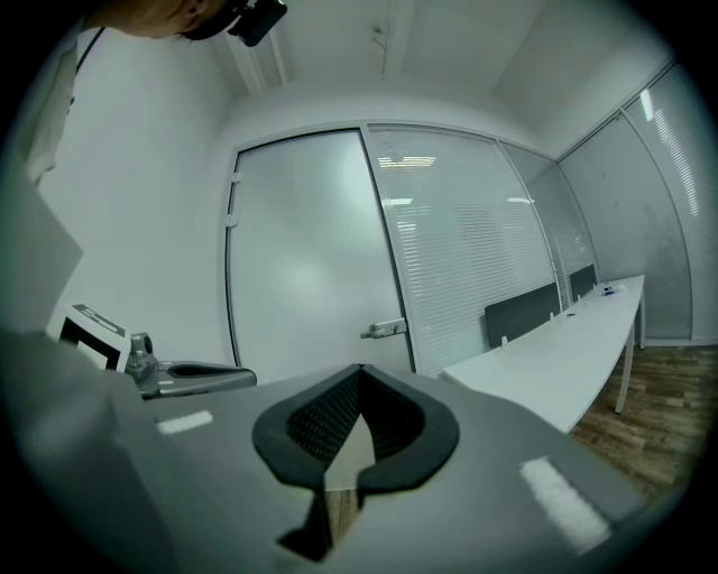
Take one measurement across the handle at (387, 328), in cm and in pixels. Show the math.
Physical span ≈ 19.9 cm
Edge pixels: (362, 333), (405, 325)
Span in the image = √((405 − 362)² + (333 − 325)²) = 44 px
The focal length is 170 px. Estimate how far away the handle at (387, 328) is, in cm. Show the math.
Depth = focal length × physical span ÷ span in the image = 170 × 19.9 ÷ 44 = 76.9 cm
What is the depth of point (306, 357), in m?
0.724
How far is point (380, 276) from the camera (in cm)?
79.4
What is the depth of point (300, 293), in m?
0.764
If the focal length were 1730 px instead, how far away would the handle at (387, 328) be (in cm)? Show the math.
Depth = focal length × physical span ÷ span in the image = 1730 × 19.9 ÷ 44 = 782.4 cm
